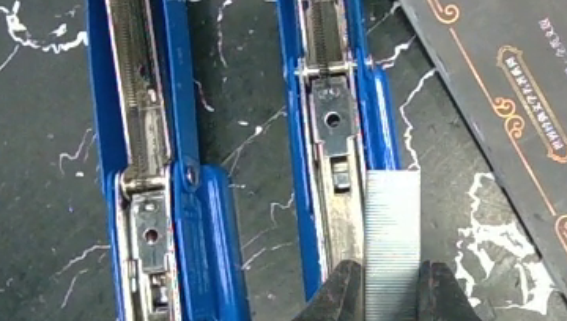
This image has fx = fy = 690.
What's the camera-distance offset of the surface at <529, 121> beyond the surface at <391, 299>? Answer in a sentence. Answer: Subtracting the depth of the surface at <391, 299> from that of the surface at <529, 121> gives 52 mm.
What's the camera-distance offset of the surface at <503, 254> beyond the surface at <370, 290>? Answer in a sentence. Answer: Subtracting the depth of the surface at <370, 290> from that of the surface at <503, 254> gives 57 mm.
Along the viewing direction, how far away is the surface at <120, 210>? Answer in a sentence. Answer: The depth of the surface at <120, 210> is 201 mm.
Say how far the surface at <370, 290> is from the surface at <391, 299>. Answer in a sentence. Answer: Between the surface at <370, 290> and the surface at <391, 299>, the distance is 5 mm.
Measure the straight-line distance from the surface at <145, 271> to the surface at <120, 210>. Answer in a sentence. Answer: The distance of the surface at <145, 271> from the surface at <120, 210> is about 18 mm.
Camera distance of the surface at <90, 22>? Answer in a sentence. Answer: Seen from the camera, the surface at <90, 22> lies at a depth of 214 mm.
